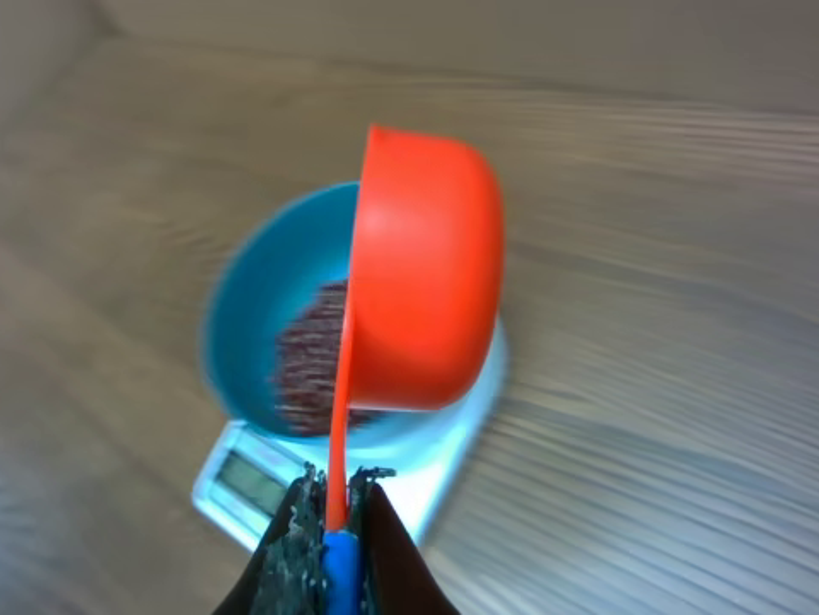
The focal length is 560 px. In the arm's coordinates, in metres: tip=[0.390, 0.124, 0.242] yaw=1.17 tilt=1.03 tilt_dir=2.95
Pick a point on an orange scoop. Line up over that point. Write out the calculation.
Orange scoop: at (427, 262)
Spot straight below the gripper: (508, 610)
Offset right in the picture ≈ 0.021 m (measured parallel to the ground, though from here the point appears left of the landing spot)
Offset up in the picture ≈ 0.032 m
Picture right, in the arm's axes = (cos(yaw), sin(yaw)) = (cos(1.17), sin(1.17)) = (0.390, 0.921)
Picture up, in the arm's axes = (-sin(yaw), cos(yaw)) = (-0.921, 0.390)
Move = offset right × picture right + offset up × picture up = 0.021 × (0.390, 0.921) + 0.032 × (-0.921, 0.390) = (-0.021, 0.032) m
Goal = tip + move = (0.390, 0.124) + (-0.021, 0.032) = (0.369, 0.156) m
Distance to move = √((-0.021)² + 0.032²) = 0.038 m
Lined up to begin with (within 0.02 m)? 0.038 ≥ 0.02, so no
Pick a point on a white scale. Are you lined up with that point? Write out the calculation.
White scale: at (251, 468)
Spot straight below the gripper: (508, 610)
Offset right in the picture ≈ -0.156 m
Offset up in the picture ≈ 0.085 m
Picture right, in the arm's axes = (cos(yaw), sin(yaw)) = (cos(1.17), sin(1.17)) = (0.390, 0.921)
Picture up, in the arm's axes = (-sin(yaw), cos(yaw)) = (-0.921, 0.390)
Move = offset right × picture right + offset up × picture up = -0.156 × (0.390, 0.921) + 0.085 × (-0.921, 0.390) = (-0.139, -0.111) m
Goal = tip + move = (0.390, 0.124) + (-0.139, -0.111) = (0.251, 0.013) m
Distance to move = √((-0.139)² + (-0.111)²) = 0.178 m
Lined up (within 0.02 m)? 0.178 ≥ 0.02, so no
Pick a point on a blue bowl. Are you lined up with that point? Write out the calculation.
Blue bowl: at (294, 257)
Spot straight below the gripper: (508, 610)
Offset right in the picture ≈ -0.106 m
Offset up in the picture ≈ 0.208 m
Picture right, in the arm's axes = (cos(yaw), sin(yaw)) = (cos(1.17), sin(1.17)) = (0.390, 0.921)
Picture up, in the arm's axes = (-sin(yaw), cos(yaw)) = (-0.921, 0.390)
Move = offset right × picture right + offset up × picture up = -0.106 × (0.390, 0.921) + 0.208 × (-0.921, 0.390) = (-0.233, -0.017) m
Goal = tip + move = (0.390, 0.124) + (-0.233, -0.017) = (0.157, 0.107) m
Distance to move = √((-0.233)² + (-0.017)²) = 0.234 m
Lined up (within 0.02 m)? 0.234 ≥ 0.02, so no
